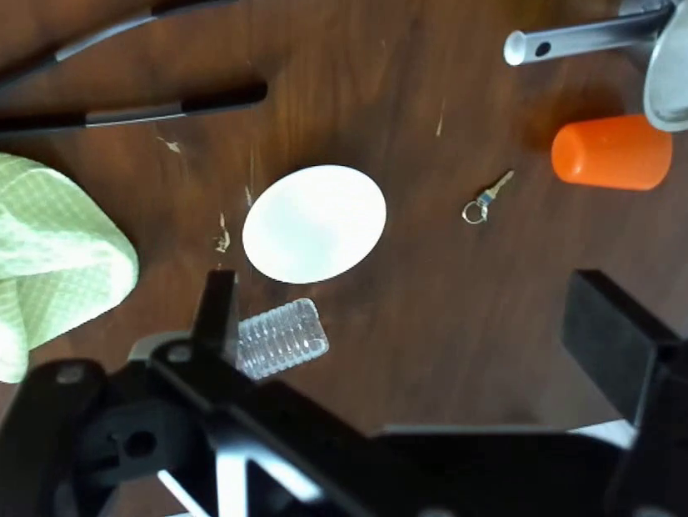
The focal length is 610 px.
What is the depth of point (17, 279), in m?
0.558
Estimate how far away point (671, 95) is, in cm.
49.3
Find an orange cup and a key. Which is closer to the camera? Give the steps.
Orange cup: pixel (612, 153), depth ~ 57.2 cm
Key: pixel (482, 201), depth ~ 64.7 cm
Comparison: 57.2 < 64.7
Closer to the camera: orange cup
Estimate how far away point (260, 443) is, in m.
0.087
